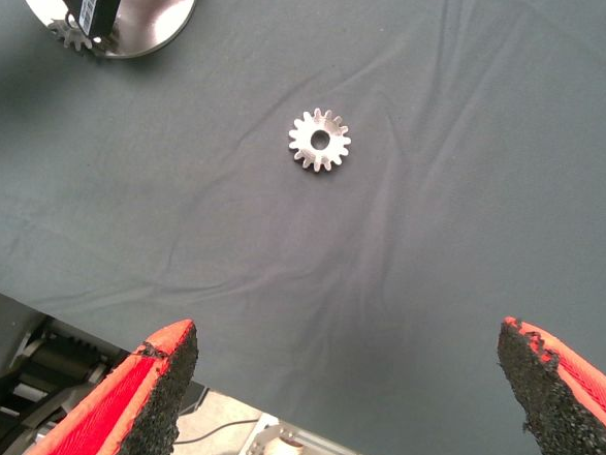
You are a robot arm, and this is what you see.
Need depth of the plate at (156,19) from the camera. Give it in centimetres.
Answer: 32.1 centimeters.
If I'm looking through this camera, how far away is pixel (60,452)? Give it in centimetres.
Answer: 6.4 centimeters.
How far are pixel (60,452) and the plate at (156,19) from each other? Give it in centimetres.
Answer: 33.8 centimeters.
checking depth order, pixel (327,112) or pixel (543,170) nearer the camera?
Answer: Pixel (327,112).
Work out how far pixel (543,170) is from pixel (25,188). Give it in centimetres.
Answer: 46.3 centimeters.
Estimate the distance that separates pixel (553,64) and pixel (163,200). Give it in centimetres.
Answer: 37.6 centimeters.
